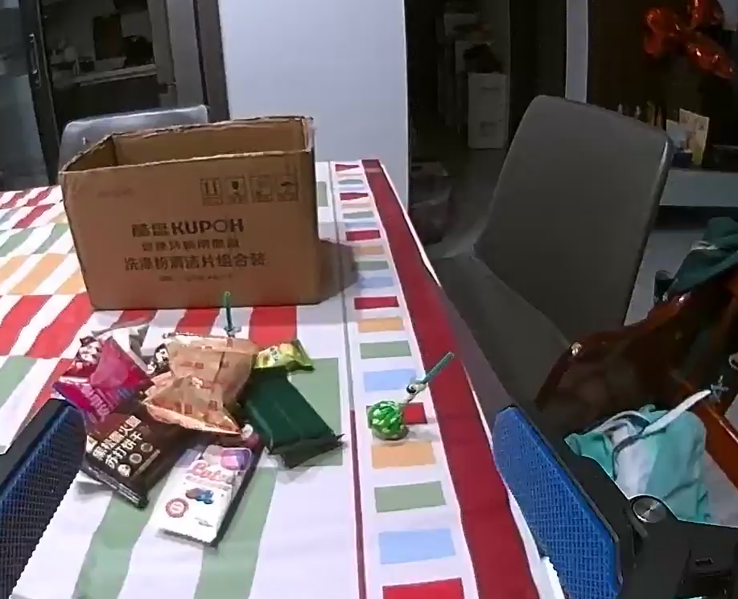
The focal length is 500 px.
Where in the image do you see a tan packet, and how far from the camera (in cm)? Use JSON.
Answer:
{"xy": [199, 385], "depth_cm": 29.0}

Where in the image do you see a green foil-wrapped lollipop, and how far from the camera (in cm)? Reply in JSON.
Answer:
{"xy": [388, 419], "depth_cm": 31.2}

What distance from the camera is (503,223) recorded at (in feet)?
3.06

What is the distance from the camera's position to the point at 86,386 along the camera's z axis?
296 millimetres

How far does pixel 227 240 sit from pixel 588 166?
587mm

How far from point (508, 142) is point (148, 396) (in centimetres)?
373.2

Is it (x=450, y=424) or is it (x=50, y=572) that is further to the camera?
(x=450, y=424)

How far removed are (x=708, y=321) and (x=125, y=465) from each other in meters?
0.60

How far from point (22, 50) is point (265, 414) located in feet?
6.18

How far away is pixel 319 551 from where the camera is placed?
9.59 inches

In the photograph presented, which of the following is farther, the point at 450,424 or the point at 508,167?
the point at 508,167

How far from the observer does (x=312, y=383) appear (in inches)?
14.51

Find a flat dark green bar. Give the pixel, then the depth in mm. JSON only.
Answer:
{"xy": [287, 413], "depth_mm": 319}

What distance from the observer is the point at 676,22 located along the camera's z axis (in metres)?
1.90

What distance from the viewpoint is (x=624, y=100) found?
2.25 meters

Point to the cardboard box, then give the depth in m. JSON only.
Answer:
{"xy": [203, 224], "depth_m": 0.403}

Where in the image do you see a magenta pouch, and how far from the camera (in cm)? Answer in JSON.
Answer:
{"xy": [106, 385], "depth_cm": 30.4}

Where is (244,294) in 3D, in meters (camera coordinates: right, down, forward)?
(-0.114, -0.004, 0.447)

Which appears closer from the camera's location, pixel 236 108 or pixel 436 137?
pixel 236 108

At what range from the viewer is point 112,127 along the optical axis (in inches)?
35.69

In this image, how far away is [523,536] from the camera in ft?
0.81

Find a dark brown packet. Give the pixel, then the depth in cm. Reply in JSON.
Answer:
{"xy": [122, 453], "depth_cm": 27.0}

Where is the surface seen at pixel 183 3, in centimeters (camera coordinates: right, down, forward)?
(-61.7, -102.7, 141.0)
